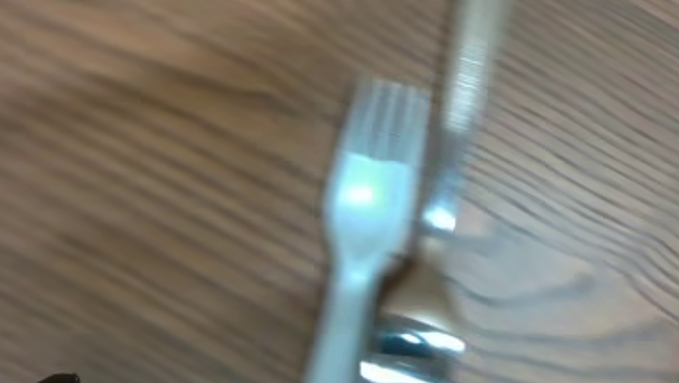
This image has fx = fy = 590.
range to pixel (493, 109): 7.6 in.
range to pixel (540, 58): 7.7 in.
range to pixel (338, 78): 7.6 in.
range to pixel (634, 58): 7.7 in.
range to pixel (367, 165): 7.5 in.
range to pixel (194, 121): 7.5 in.
